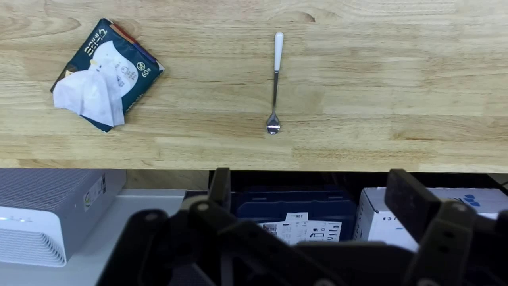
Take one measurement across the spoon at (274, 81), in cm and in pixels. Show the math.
True span ≈ 17.2 cm
Opposite edges: (272, 134), (276, 33)
Span in pixels = √((276 - 272)² + (134 - 33)²) = 101 px
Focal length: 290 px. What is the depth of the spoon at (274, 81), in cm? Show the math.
Depth = focal length · true span / span in pixels = 290 · 17.2 / 101 = 49.4 cm
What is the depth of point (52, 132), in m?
0.543
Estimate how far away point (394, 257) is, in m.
0.090
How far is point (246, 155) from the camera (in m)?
0.567
